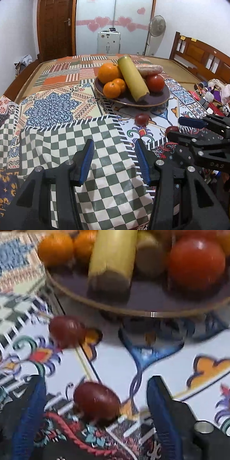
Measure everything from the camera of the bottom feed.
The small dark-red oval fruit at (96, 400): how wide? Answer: approximately 1.0 inches
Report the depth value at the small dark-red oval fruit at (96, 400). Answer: approximately 4.8 inches
